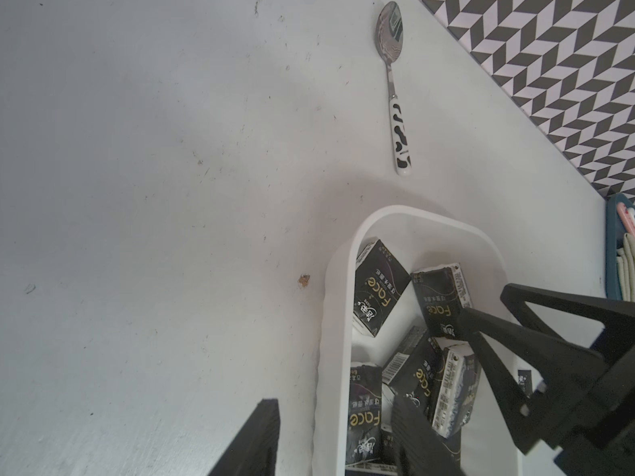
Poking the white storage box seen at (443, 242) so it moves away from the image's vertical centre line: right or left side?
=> left
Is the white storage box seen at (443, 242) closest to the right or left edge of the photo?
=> right
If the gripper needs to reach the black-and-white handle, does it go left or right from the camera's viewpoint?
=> right
